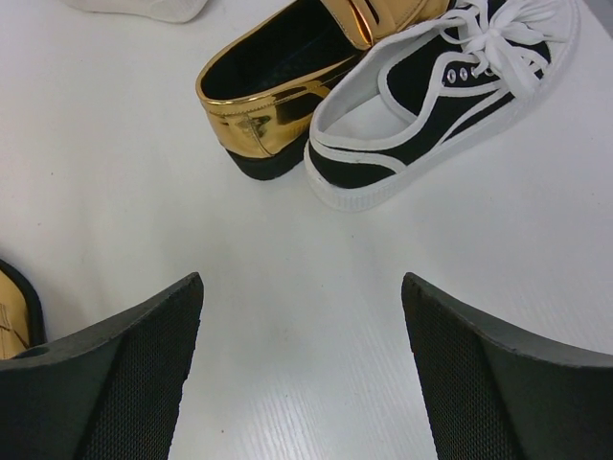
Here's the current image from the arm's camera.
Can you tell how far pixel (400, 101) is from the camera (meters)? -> 0.286 meters.
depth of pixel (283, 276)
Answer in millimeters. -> 322 millimeters.
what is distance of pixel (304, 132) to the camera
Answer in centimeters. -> 30.8 centimeters.
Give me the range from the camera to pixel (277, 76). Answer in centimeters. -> 31.9 centimeters.
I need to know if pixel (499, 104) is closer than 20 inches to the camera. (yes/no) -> Yes.
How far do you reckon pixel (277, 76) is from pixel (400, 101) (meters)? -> 0.108 meters.
